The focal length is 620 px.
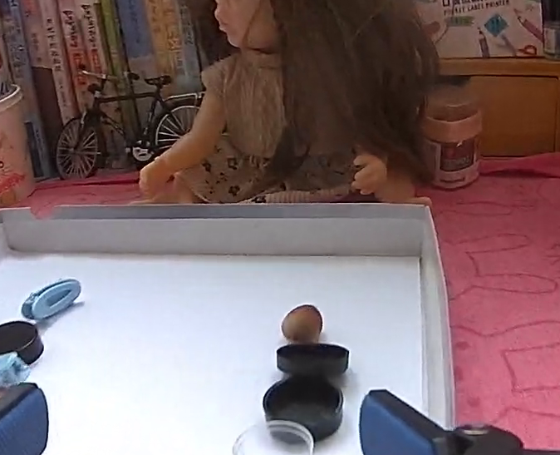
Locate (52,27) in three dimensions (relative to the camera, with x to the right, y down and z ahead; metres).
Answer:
(-0.214, -0.194, 0.544)

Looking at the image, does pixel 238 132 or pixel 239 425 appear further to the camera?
pixel 238 132

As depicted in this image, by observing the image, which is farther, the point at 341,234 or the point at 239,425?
the point at 341,234

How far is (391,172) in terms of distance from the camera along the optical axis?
16.66 inches

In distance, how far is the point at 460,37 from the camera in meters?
0.48

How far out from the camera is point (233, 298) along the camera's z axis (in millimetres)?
352

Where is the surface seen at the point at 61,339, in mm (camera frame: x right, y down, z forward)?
(-119, 62, 322)

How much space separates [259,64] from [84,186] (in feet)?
0.69

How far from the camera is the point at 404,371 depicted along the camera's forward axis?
28.2 cm

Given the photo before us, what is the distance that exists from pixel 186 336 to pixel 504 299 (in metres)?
0.18

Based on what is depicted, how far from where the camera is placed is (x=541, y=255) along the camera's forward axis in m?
0.37

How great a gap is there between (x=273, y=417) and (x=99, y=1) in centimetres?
44.5

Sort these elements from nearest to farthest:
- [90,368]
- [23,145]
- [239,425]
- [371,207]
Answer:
[239,425]
[90,368]
[371,207]
[23,145]

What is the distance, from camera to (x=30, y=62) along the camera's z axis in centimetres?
55.9

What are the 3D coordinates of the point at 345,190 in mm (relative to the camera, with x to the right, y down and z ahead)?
(46, -26, 436)

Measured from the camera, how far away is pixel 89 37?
55.0 centimetres

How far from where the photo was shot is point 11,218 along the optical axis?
0.42 m

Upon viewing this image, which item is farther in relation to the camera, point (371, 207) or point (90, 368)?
point (371, 207)

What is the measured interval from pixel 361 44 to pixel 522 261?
169 mm

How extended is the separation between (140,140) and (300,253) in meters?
0.24

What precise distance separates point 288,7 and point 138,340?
0.23 m

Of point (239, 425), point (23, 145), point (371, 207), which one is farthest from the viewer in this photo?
point (23, 145)

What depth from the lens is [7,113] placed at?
50.0 cm
